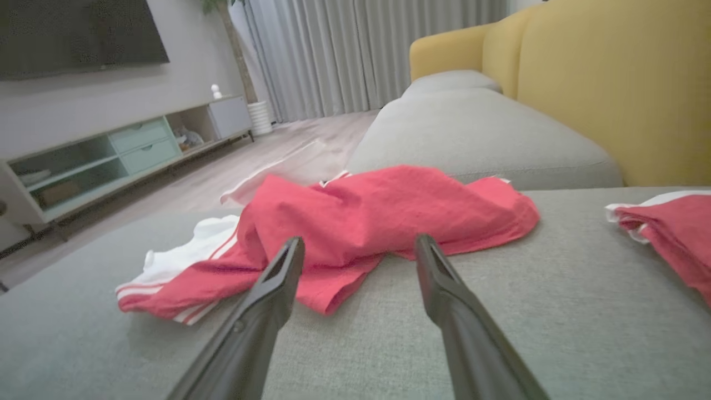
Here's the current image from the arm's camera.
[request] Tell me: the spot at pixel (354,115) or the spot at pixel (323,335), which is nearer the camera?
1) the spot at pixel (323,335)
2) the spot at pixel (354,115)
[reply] 1) the spot at pixel (323,335)
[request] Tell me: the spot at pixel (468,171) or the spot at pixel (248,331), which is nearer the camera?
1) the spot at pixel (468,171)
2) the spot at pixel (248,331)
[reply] 2) the spot at pixel (248,331)
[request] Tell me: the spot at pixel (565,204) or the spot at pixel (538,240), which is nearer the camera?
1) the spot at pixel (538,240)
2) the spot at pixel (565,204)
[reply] 1) the spot at pixel (538,240)
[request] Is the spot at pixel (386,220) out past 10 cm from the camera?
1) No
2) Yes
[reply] 2) Yes
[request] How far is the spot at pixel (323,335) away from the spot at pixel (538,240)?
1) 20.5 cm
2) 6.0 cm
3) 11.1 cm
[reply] 1) 20.5 cm
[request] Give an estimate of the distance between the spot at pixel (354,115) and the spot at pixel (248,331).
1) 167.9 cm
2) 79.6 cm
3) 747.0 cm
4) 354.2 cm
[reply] 4) 354.2 cm
